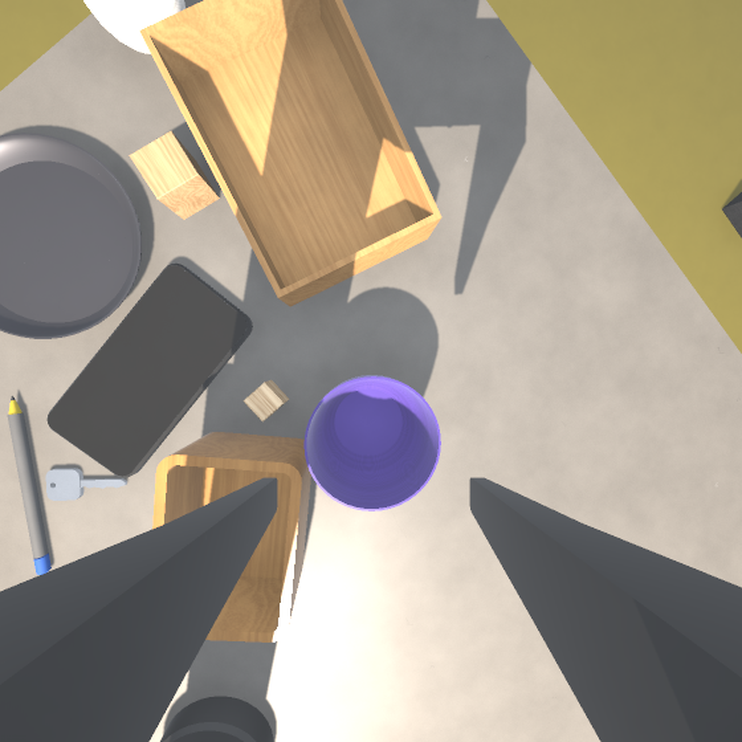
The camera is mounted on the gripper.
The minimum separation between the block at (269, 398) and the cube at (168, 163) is 132 millimeters.
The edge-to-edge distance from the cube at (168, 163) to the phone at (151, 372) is 33 millimeters.
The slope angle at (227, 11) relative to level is 90°.
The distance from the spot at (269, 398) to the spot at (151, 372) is 89 millimeters.
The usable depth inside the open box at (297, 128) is 33 millimeters.
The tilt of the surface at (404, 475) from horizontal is 82°.
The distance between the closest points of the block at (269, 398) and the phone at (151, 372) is 30 millimeters.
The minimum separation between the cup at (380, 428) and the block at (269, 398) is 27 millimeters.
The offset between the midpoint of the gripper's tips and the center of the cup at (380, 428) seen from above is 9 millimeters.
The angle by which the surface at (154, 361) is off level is 0°.
